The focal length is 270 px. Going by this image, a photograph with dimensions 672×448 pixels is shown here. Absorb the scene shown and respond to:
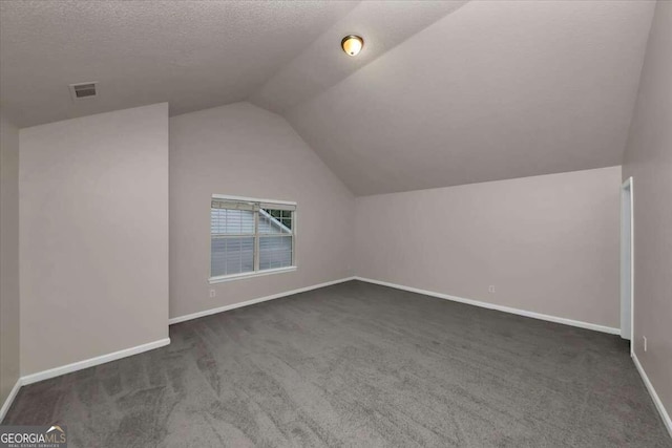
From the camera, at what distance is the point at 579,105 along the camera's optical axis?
9.43ft

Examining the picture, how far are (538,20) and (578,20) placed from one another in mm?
283

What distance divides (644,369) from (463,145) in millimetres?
3063

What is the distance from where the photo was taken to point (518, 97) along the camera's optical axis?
297cm

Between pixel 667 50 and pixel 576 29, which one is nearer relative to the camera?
pixel 667 50

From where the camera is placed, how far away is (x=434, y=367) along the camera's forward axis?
8.55 ft

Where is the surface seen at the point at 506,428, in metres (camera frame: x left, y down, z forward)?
(-1.16, 1.40, 1.81)

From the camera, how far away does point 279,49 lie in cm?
256

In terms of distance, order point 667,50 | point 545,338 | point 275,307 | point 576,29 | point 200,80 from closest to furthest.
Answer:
1. point 667,50
2. point 576,29
3. point 200,80
4. point 545,338
5. point 275,307

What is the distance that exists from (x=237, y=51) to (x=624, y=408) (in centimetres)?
421

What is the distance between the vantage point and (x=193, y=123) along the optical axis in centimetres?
398

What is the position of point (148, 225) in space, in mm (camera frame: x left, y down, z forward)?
(2092, 12, 2963)

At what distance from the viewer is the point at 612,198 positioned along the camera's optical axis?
352 centimetres

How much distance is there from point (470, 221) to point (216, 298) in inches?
179

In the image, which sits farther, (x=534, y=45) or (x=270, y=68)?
(x=270, y=68)

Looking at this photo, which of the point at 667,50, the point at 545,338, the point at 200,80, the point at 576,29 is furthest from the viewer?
the point at 545,338

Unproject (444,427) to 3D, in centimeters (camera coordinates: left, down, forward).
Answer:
(-75, 140, 183)

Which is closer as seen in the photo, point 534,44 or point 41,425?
point 41,425

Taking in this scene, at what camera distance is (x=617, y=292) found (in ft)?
11.3

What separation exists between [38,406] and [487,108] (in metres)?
5.14

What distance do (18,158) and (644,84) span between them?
18.0 feet

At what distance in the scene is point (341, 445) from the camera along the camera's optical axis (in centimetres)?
168

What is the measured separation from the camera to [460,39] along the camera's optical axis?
100 inches
